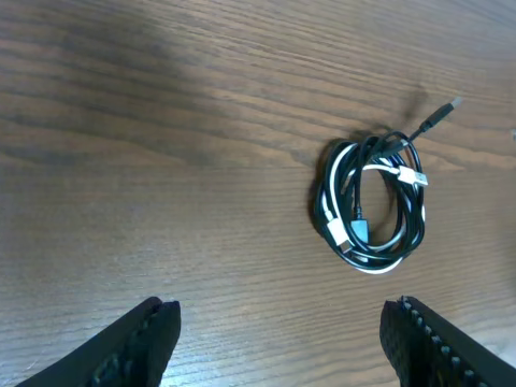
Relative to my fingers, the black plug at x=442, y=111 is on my right.
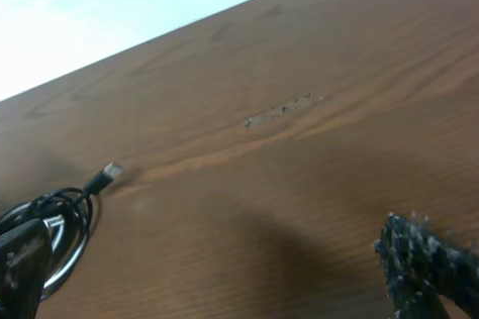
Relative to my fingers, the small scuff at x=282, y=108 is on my right.
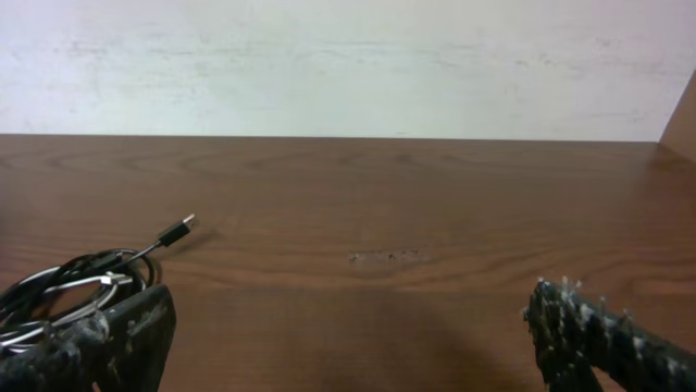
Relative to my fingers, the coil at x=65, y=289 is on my left.
